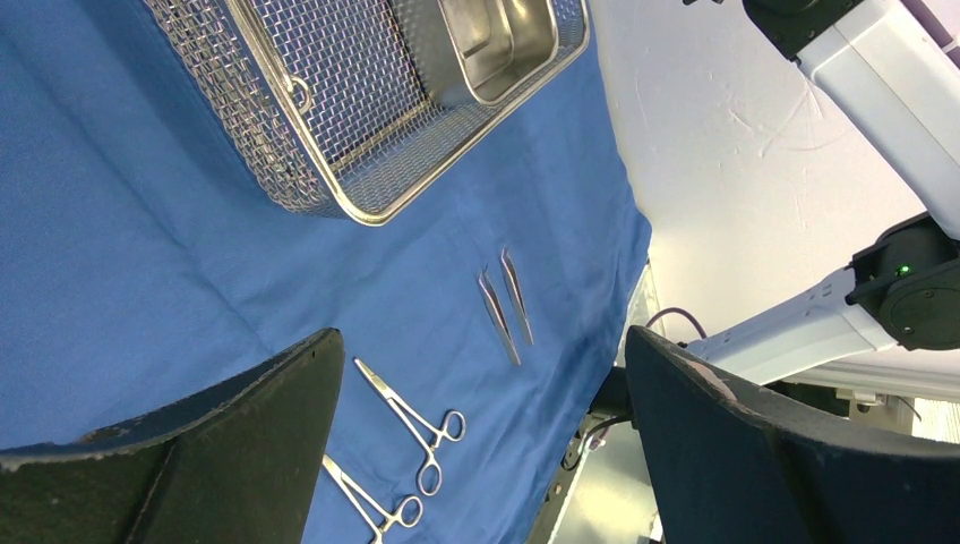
* **end effector approach offset of the blue cloth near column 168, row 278 (cm):** 6
* **lens-to-instrument near column 442, row 433 distance (cm):** 39
* **the instrument near column 442, row 433 lateral displacement from the fingertips (cm):** 3 to the left
* **the blue cloth lateral position vs fingertips (cm):** 15 to the left
